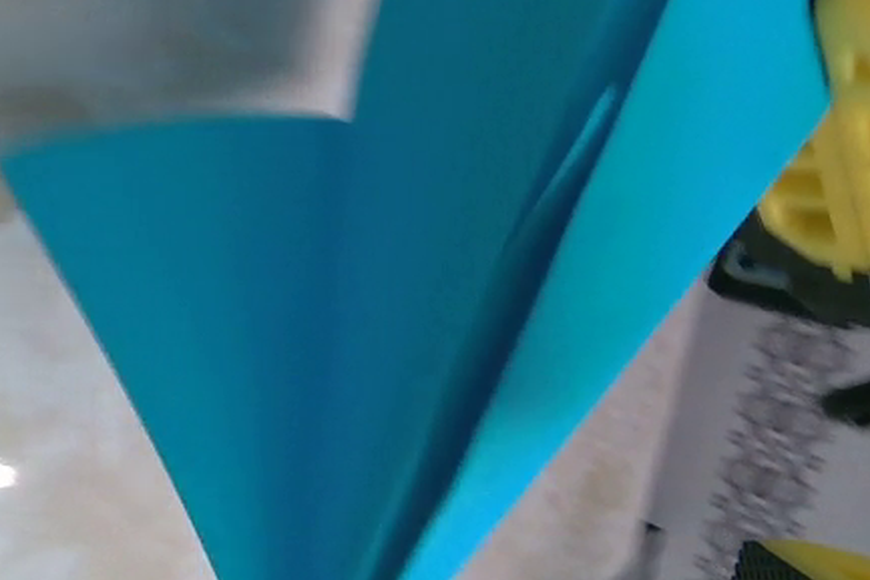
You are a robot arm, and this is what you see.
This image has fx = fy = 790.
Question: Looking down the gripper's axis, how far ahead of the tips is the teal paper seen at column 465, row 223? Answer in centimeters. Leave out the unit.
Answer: 2.9

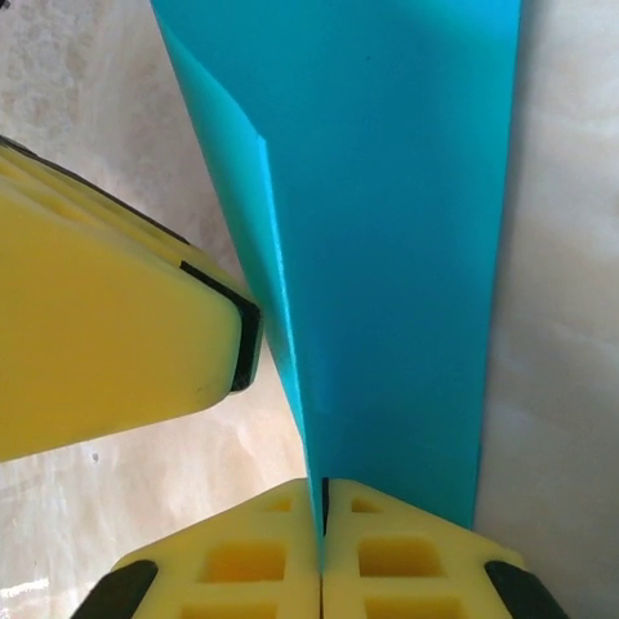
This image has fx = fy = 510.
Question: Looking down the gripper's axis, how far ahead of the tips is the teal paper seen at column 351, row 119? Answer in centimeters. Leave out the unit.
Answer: 3.4

